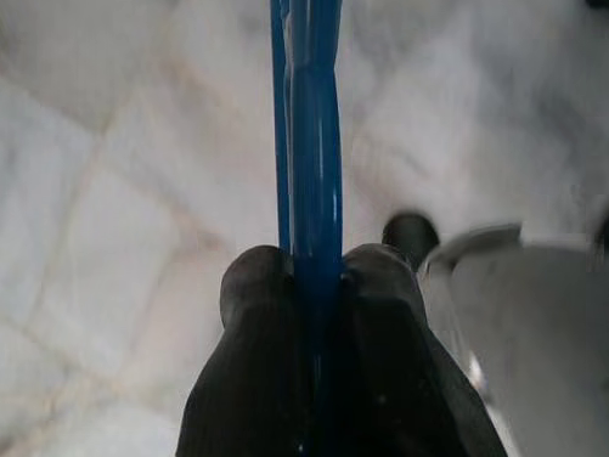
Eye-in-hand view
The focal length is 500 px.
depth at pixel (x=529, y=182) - 573 millimetres
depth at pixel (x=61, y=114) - 602 millimetres
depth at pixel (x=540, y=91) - 570 millimetres
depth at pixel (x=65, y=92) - 600 millimetres
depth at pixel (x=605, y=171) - 568 millimetres
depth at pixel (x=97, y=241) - 612 millimetres
